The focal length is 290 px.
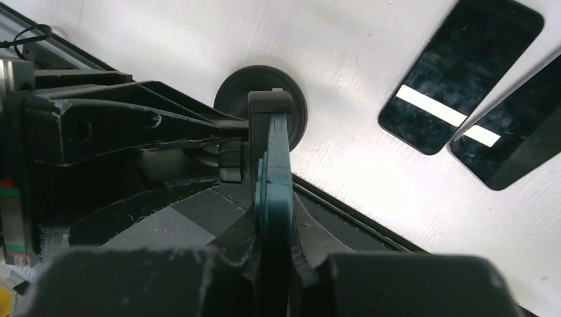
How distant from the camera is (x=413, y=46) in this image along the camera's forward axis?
27.9cm

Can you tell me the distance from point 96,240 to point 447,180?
31.2cm

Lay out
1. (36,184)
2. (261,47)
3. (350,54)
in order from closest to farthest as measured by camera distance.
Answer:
(36,184), (350,54), (261,47)

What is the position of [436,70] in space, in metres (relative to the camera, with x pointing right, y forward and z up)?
(0.150, 0.273, 0.088)

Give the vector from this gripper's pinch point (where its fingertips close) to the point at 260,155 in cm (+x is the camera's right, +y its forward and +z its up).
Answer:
(-0.9, -0.1, 2.1)

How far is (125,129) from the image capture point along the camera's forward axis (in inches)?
4.82

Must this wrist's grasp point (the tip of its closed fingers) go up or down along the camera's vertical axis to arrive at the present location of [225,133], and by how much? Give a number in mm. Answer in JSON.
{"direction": "up", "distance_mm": 34}

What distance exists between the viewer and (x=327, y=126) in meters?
0.325

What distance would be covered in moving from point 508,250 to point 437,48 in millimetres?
224

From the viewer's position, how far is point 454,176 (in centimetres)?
29.7

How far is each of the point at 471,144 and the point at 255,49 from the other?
0.249m

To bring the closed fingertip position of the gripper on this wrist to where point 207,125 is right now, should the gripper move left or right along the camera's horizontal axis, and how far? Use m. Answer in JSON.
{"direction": "left", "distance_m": 0.041}

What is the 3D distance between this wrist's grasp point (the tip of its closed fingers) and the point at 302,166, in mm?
199

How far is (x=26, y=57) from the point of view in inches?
16.47

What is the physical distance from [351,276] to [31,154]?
11.8cm

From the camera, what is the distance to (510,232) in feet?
0.964

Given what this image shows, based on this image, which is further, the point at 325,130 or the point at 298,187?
the point at 298,187

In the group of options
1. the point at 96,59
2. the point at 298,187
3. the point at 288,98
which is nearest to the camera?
the point at 288,98

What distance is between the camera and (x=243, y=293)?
0.053 meters

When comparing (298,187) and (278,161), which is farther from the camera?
(298,187)

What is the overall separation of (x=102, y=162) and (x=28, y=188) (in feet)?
0.098

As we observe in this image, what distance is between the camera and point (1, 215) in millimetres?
101

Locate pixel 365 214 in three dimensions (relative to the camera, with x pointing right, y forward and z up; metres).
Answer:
(0.100, 0.338, -0.064)

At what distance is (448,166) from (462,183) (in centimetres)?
2.4

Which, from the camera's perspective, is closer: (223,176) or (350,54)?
(223,176)

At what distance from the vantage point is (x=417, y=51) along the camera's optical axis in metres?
0.280

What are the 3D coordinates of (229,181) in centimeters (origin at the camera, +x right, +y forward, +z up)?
(-3.1, 17.0, -1.2)
